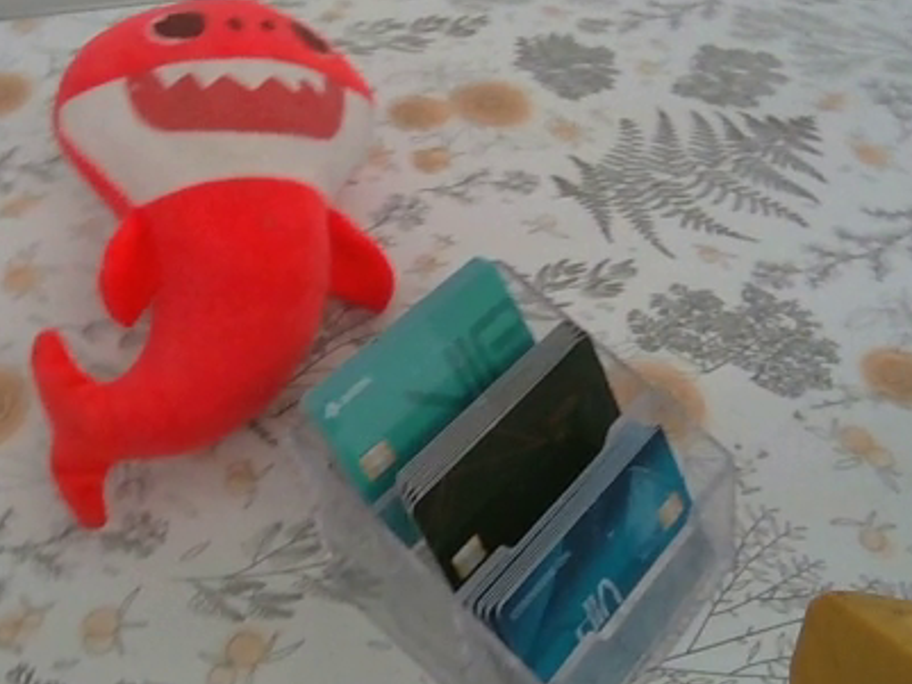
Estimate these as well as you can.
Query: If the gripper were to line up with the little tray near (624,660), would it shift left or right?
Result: Right
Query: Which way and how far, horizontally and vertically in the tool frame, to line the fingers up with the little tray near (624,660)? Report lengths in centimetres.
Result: Right 8.1 centimetres, then down 13.7 centimetres
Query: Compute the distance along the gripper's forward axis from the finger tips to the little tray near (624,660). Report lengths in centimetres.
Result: 12.7 centimetres
